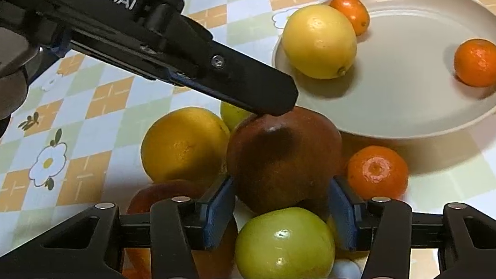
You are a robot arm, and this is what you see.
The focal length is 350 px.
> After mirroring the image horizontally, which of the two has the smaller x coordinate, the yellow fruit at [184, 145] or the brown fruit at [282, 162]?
the brown fruit
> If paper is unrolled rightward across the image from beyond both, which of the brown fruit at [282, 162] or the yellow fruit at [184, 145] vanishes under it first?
the yellow fruit
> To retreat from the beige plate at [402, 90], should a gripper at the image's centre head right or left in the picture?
left
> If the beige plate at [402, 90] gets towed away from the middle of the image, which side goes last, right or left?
left
